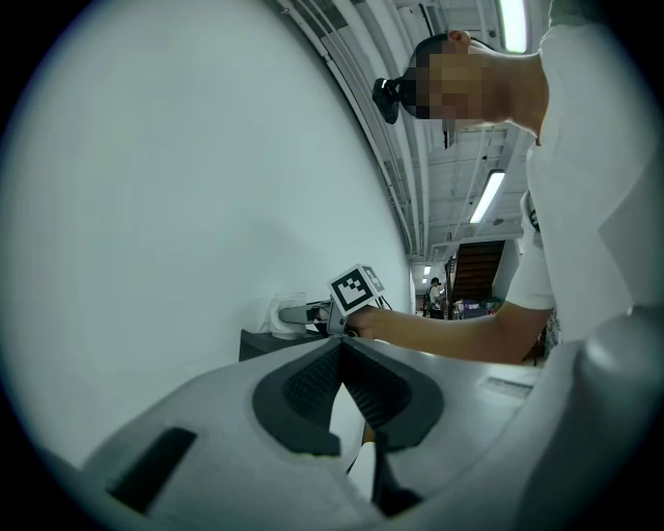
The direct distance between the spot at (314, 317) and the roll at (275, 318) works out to 8.9 cm.
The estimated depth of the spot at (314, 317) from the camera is 27.5 cm.
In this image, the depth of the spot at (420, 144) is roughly 111.2 cm.
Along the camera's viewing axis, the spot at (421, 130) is 97.5 cm out.
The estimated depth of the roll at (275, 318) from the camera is 29.9 cm.
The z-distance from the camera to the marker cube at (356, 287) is 24.6 cm.
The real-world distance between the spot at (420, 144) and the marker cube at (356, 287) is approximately 161.8 cm.
